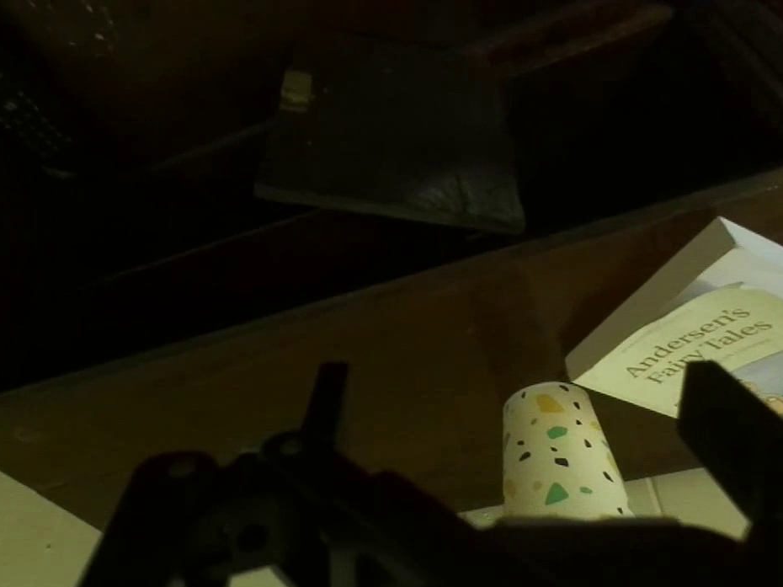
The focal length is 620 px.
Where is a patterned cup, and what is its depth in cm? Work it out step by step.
Pixel: (564, 456)
Edges: (502, 449), (610, 450)
Span in pixels = sqrt((610 - 502)^2 + (450 - 449)^2) = 108 px
Actual span ≈ 6.4 cm
Depth = focal length * actual span / span in pixels = 620 * 6.4 / 108 = 36.7 cm
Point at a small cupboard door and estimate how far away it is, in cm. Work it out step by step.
Pixel: (401, 143)
Edges: (279, 112), (514, 145)
Span in pixels = sqrt((514 - 279)^2 + (145 - 112)^2) = 237 px
Actual span ≈ 15.0 cm
Depth = focal length * actual span / span in pixels = 620 * 15.0 / 237 = 39.2 cm
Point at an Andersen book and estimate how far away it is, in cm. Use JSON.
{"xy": [772, 321], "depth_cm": 31.7}
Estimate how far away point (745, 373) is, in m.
0.36
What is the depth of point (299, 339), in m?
0.37
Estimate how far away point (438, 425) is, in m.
0.44
